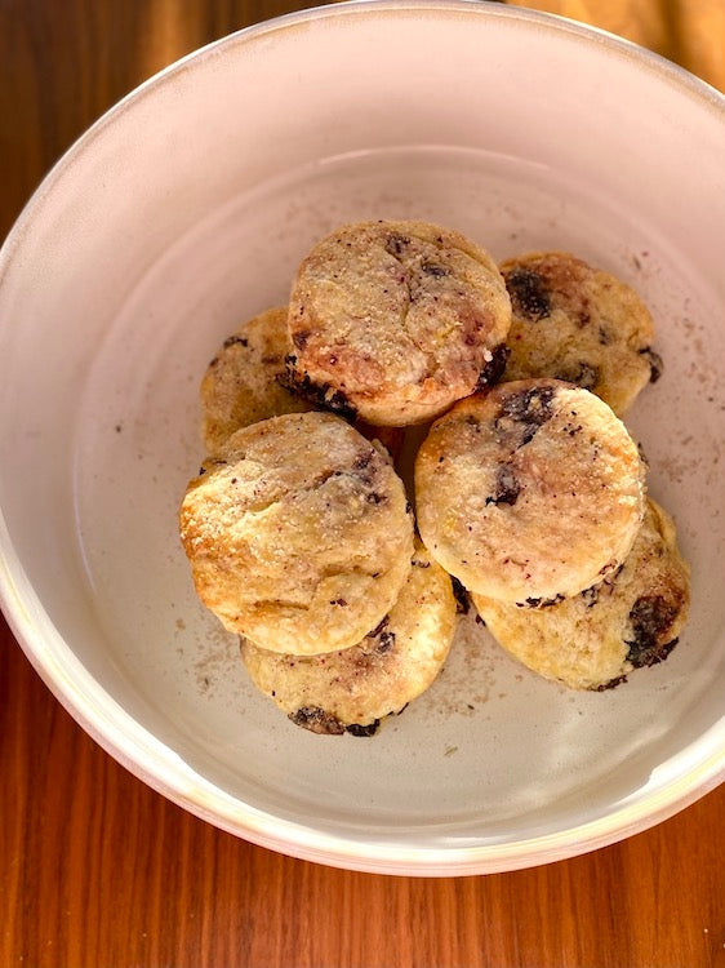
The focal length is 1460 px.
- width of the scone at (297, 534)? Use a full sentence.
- Width-wise, the scone at (297, 534) comes in at 65 mm.
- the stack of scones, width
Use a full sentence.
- The stack of scones is approximately 140 mm in width.
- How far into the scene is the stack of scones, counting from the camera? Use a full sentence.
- Measured from the camera, the stack of scones is 403 mm away.
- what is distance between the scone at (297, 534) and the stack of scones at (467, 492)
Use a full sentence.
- The distance from the scone at (297, 534) to the stack of scones at (467, 492) is 49 mm.
